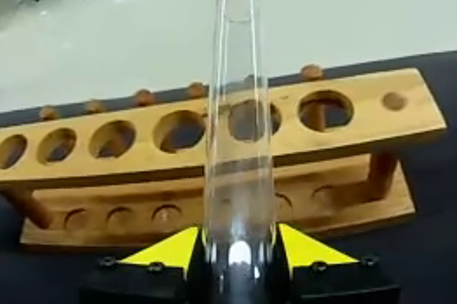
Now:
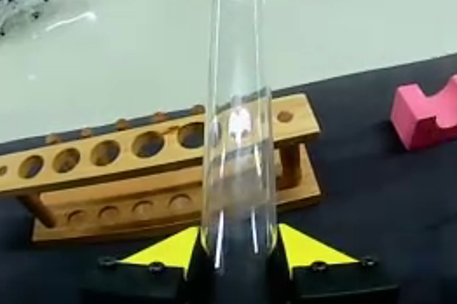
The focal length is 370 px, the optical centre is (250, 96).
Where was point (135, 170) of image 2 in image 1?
[147, 172]
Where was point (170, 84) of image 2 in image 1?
[208, 58]
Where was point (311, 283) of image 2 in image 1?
on the gripper
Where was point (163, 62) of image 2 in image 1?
[202, 34]
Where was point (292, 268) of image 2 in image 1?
on the gripper
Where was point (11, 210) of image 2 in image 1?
out of view
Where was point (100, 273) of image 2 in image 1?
on the gripper
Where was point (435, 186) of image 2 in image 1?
out of view
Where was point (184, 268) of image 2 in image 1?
on the gripper
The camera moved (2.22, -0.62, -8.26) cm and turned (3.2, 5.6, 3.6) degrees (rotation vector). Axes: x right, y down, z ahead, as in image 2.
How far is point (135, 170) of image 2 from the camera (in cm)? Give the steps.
Same point in image 1: (147, 172)
Lens distortion: too large to triangulate
Estimated depth ≈ 21.2 cm
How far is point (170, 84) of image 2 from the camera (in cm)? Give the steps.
Same point in image 1: (208, 58)
Lens distortion: small
Without the rotation = (208, 58) rotated by (-3.2, -5.6, -3.6) degrees = (169, 82)
Parallax in y = 82 - 84 = -2 px, too small to triangulate
Estimated depth ≈ 171.0 cm
